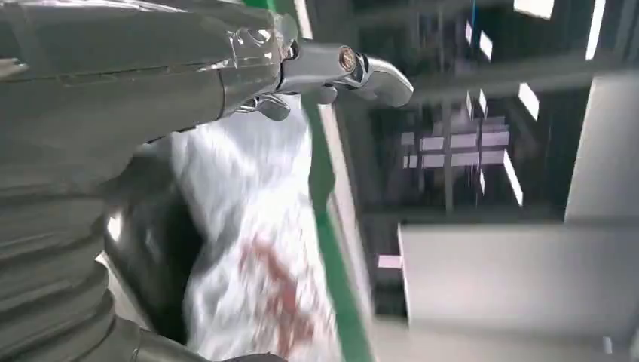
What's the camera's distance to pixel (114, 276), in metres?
approx. 0.206 metres
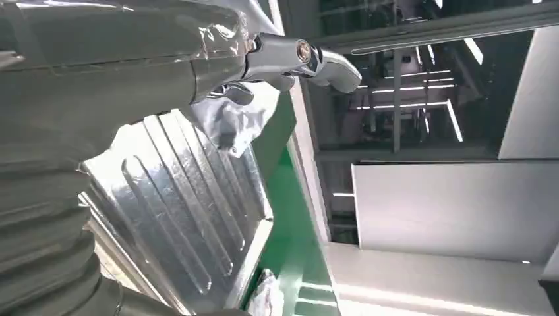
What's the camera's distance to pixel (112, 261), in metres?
approx. 0.215 metres
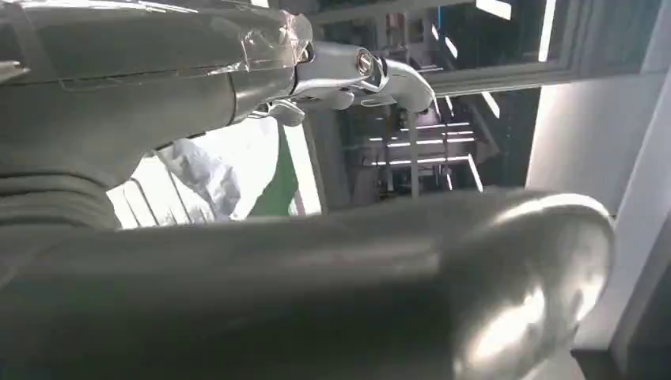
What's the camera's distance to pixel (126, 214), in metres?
approx. 0.281 metres
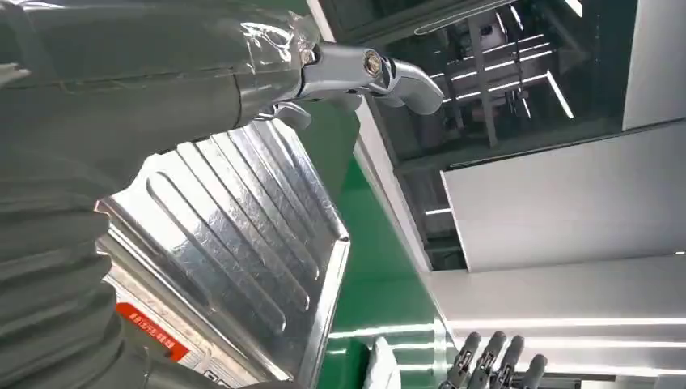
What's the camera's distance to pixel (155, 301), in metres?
approx. 0.219 metres
